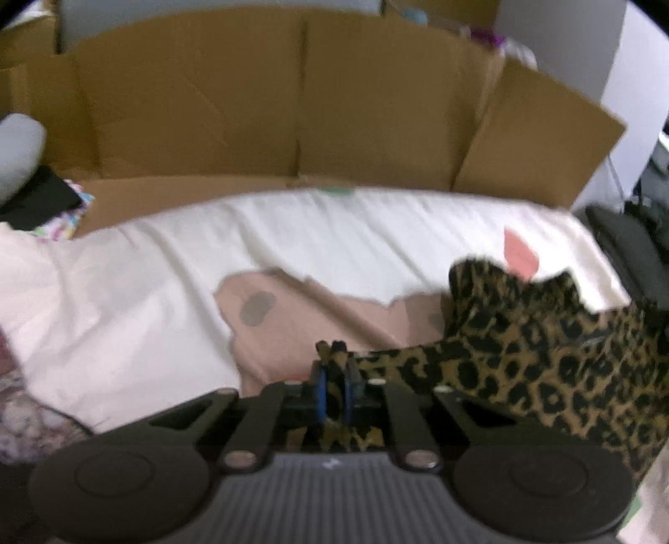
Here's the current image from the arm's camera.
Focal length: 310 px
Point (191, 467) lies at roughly 5.3 cm from the camera.
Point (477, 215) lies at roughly 32.7 cm from the camera.
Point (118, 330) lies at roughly 18.0 cm from the camera.
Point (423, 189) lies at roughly 37.5 cm from the camera.
